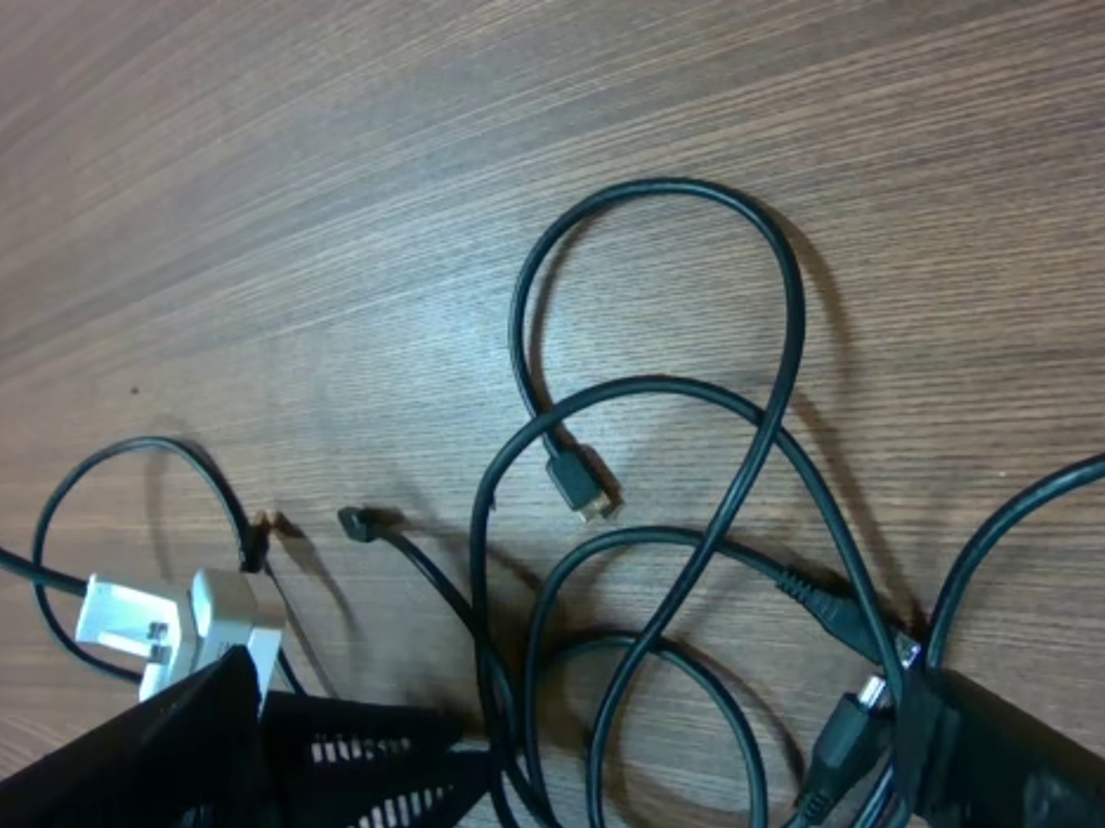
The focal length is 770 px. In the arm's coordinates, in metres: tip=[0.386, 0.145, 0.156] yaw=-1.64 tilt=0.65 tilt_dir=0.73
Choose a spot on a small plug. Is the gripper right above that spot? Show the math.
Small plug: pixel (572, 470)
Going straight down, the gripper lands at: (839, 543)
Gap right in the picture ~ -0.097 m
Gap up in the picture ~ 0.019 m
Picture right, in the arm's axes = (cos(yaw), sin(yaw)) = (cos(-1.64), sin(-1.64)) = (-0.069, -0.998)
Picture up, in the arm's axes = (-sin(yaw), cos(yaw)) = (0.998, -0.069)
Move = gap right * picture right + gap up * picture up = -0.097 * (-0.069, -0.998) + 0.019 * (0.998, -0.069) = (0.026, 0.095) m
Target = tip + move = (0.386, 0.145) + (0.026, 0.095) = (0.412, 0.240) m
Distance to move = sqrt(0.026**2 + 0.095**2) = 0.098 m
Lined up (within 0.02 m)? 0.098 >= 0.02, so no
